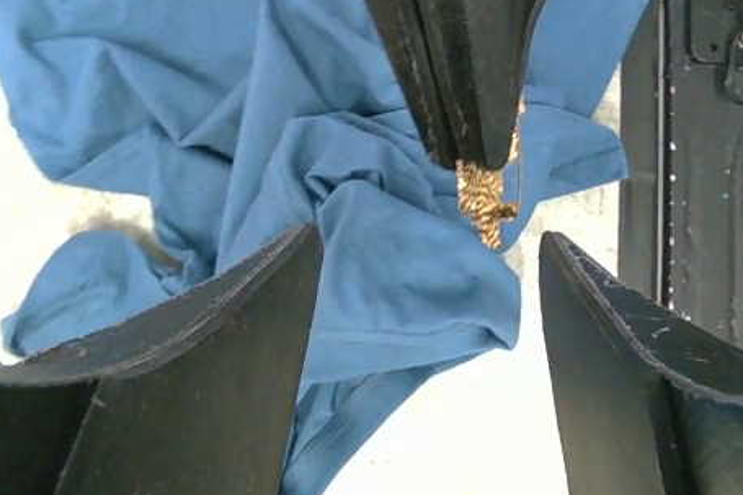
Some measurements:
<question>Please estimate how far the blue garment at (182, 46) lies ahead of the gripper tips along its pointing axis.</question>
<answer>23.5 cm.</answer>
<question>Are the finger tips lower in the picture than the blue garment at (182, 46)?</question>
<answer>Yes.</answer>
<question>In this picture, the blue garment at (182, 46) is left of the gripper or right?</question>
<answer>Left.</answer>
